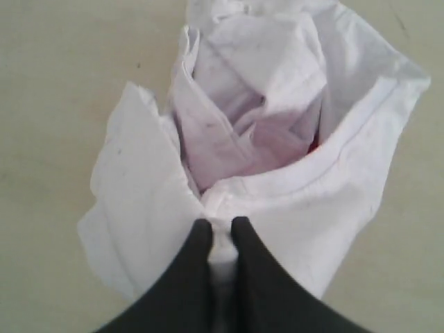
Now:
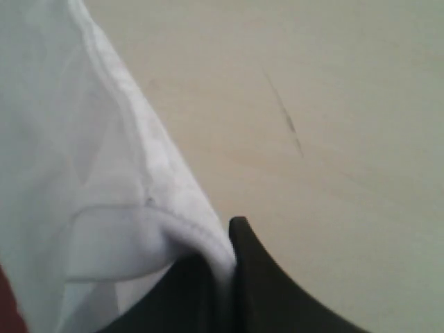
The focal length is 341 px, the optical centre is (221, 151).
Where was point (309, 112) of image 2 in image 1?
[418, 26]
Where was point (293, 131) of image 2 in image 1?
[408, 36]
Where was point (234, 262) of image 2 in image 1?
on the gripper
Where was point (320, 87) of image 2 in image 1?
[424, 13]
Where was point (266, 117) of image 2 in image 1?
[392, 29]
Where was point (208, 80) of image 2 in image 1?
[360, 13]
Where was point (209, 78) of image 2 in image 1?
[360, 12]
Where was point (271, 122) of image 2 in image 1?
[395, 32]
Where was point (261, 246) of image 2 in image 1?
on the gripper
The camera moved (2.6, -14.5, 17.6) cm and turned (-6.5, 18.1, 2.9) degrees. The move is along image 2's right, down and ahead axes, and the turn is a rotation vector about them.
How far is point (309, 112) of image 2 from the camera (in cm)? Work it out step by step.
In image 1: (418, 26)
Lens distortion: small
With the camera's turn undone = (418, 26) rotated by (6.5, -18.1, -2.9) degrees = (292, -9)
Disparity in y = -9 - 112 = -121 px
Pixels from centre = -9 - 151 = -160 px
Depth = (focal length * move down - pixels from centre * move ahead) / disparity = (341 * (-14.5) - (-160) * 17.6) / (-121) = (-4944.5 - (-2816)) / (-121) = -2128.5 / (-121) = 17.6 cm
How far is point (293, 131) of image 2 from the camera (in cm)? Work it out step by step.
In image 1: (408, 36)
Lens distortion: small
With the camera's turn undone = (408, 36) rotated by (6.5, -18.1, -2.9) degrees = (284, 0)
Disparity in y = 0 - 131 = -131 px
Pixels from centre = 0 - 151 = -151 px
Depth = (focal length * move down - pixels from centre * move ahead) / disparity = (341 * (-14.5) - (-151) * 17.6) / (-131) = (-4944.5 - (-2657.6)) / (-131) = -2286.9 / (-131) = 17.5 cm
